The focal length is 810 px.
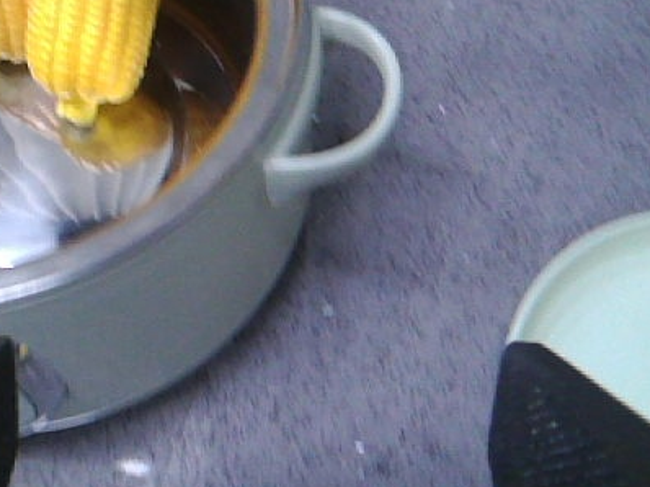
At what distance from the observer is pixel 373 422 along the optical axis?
13.76 inches

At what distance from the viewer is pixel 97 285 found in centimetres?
23.4

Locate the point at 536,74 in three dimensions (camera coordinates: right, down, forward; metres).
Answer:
(0.113, -0.091, 0.443)

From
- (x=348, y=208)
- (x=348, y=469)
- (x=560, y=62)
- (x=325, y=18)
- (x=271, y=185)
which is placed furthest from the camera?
(x=560, y=62)

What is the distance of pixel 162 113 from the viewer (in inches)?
14.52

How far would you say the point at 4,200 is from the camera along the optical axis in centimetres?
35.6

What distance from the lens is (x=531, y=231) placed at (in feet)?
1.299

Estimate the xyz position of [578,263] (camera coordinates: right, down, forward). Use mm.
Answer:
(109, 8, 360)

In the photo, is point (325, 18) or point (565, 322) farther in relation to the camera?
point (565, 322)

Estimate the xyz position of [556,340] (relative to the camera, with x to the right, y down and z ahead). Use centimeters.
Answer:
(9.8, 4.1, 35.7)

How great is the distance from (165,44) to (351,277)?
0.141 meters

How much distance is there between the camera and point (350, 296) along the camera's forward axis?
37.6cm

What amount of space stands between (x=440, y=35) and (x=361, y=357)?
0.195 metres

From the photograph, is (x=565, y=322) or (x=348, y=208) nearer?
(x=565, y=322)

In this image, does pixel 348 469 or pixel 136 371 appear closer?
pixel 136 371

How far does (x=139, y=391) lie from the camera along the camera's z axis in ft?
1.007

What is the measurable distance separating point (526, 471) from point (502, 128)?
1.108 feet

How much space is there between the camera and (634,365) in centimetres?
35.9

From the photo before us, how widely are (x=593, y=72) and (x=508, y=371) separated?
36.6 cm

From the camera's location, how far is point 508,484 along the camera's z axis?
0.113 metres

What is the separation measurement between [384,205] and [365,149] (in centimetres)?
13.8

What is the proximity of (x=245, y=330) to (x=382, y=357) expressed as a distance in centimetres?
6.2

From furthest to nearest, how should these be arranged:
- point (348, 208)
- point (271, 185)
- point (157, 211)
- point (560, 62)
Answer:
point (560, 62)
point (348, 208)
point (271, 185)
point (157, 211)
